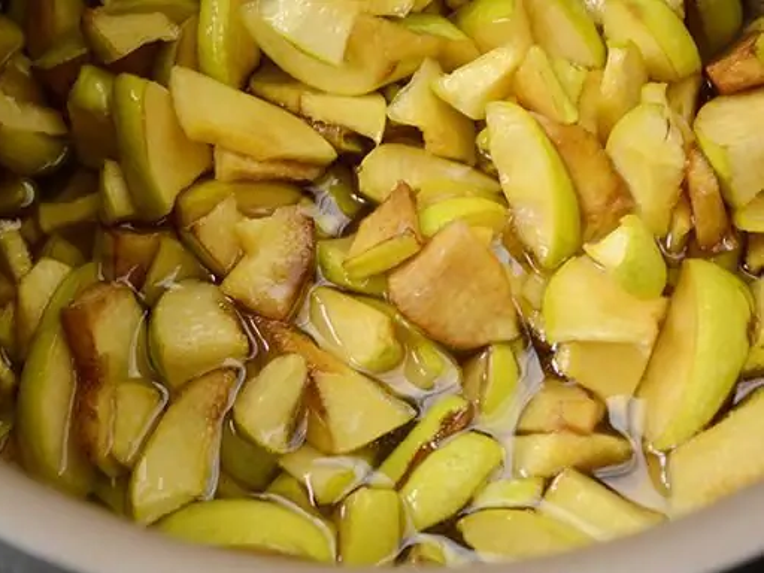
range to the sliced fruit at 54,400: 549 mm
